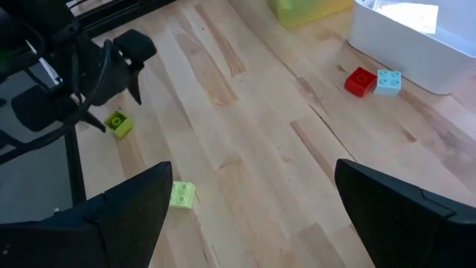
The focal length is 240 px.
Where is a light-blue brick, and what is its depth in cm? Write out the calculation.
Location: (389, 80)
Edge pixels: (387, 94), (390, 71)
Size in pixels = √((390 - 387)² + (94 - 71)²) = 23 px
True size ≈ 3.5 cm
Depth = focal length · true size / size in pixels = 240 · 3.5 / 23 = 36.5 cm
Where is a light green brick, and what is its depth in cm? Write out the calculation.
Location: (182, 196)
Edge pixels: (180, 208), (184, 181)
Size in pixels = √((184 - 180)² + (208 - 181)²) = 27 px
True size ≈ 3.4 cm
Depth = focal length · true size / size in pixels = 240 · 3.4 / 27 = 30.2 cm
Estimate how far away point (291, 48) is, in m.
0.434
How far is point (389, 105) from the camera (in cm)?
35.4
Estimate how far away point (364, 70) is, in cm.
36.1
